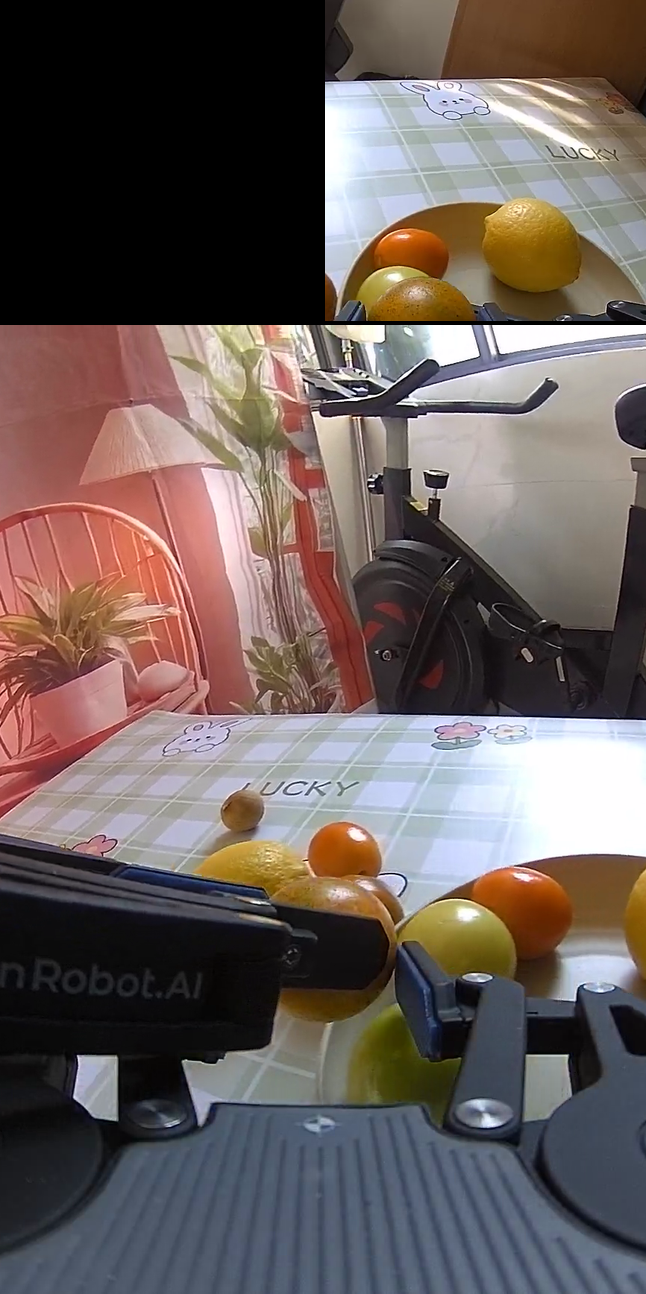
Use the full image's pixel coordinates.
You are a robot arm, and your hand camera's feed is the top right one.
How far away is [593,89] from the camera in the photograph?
0.609 m

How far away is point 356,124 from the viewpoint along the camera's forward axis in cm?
38.3

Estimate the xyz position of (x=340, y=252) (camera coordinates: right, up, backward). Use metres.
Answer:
(-0.091, -0.057, -0.266)

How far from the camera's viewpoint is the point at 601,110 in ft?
1.817

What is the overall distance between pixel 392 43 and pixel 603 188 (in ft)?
3.471

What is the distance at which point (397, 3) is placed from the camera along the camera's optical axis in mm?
1258

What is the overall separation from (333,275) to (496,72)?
1.570 feet

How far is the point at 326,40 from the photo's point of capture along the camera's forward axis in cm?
96.3

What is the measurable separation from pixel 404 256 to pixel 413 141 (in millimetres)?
167

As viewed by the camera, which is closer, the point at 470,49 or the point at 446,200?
the point at 446,200

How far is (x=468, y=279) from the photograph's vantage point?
272mm

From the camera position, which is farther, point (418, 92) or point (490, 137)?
point (418, 92)

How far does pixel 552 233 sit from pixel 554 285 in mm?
33

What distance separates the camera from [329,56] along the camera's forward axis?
100.4 cm

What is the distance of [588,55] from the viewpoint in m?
0.648

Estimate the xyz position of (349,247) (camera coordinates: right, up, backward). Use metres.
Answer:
(-0.086, -0.055, -0.270)

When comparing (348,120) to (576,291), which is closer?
(576,291)
